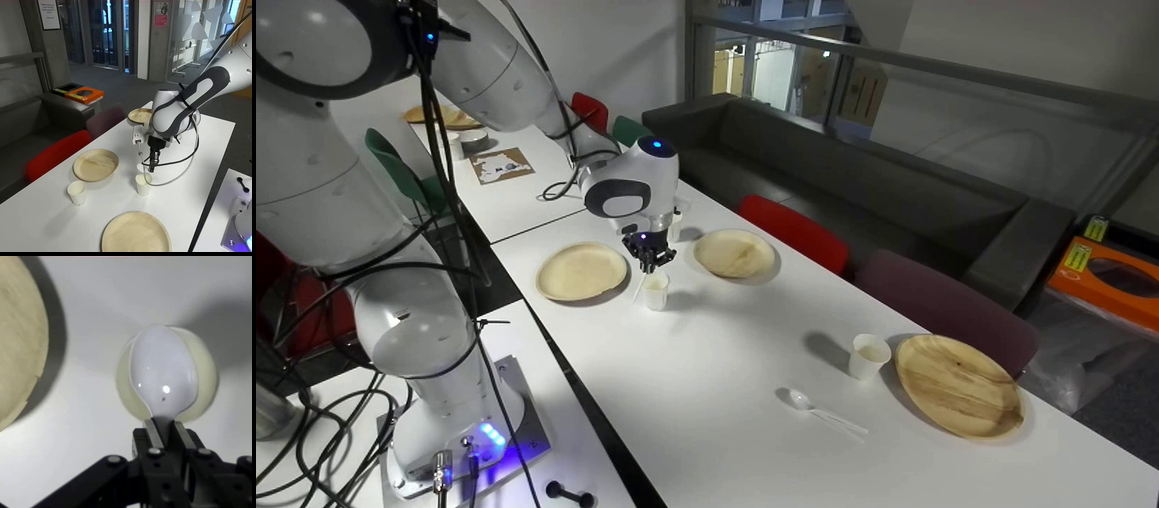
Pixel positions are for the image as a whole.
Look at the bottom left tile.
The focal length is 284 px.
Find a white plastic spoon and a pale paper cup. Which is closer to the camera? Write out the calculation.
White plastic spoon: at (163, 366), depth ~ 17.1 cm
Pale paper cup: at (207, 374), depth ~ 20.7 cm
Compare the depths: 17.1 < 20.7
Closer: white plastic spoon
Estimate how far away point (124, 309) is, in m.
0.293
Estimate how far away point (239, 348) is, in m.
0.285
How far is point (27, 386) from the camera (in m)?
0.306
